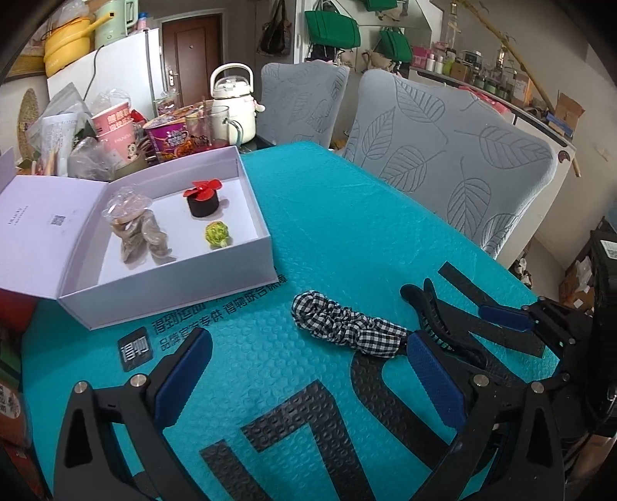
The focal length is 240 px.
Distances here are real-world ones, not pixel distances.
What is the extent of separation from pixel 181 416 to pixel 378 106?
1.916 feet

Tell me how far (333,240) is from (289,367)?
0.488ft

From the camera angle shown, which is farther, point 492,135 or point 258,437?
point 492,135

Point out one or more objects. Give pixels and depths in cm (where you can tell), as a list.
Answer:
- white kettle (234, 103)
- clip (431, 311): 18.4 cm
- open lilac box (169, 269): 16.3 cm
- scrunchie (346, 327): 17.2 cm
- green bead (217, 233): 23.2 cm

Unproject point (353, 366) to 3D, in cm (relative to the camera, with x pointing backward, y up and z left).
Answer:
(-17.0, -8.3, -3.6)

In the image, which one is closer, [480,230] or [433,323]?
[433,323]

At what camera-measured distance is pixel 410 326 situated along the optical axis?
0.638 feet

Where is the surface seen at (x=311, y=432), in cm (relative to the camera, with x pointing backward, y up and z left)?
(-13.5, -12.1, -0.3)

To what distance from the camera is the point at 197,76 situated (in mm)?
2491

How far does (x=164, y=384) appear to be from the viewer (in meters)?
0.063

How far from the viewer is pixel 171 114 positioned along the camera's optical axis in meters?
0.384

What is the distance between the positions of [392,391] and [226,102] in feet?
1.790

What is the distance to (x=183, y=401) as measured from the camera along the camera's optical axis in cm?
7.2

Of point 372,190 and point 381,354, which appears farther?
point 372,190

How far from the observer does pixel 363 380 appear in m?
0.162

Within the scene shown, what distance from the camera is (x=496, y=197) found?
0.309m

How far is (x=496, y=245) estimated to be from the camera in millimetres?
330

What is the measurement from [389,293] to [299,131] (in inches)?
25.21
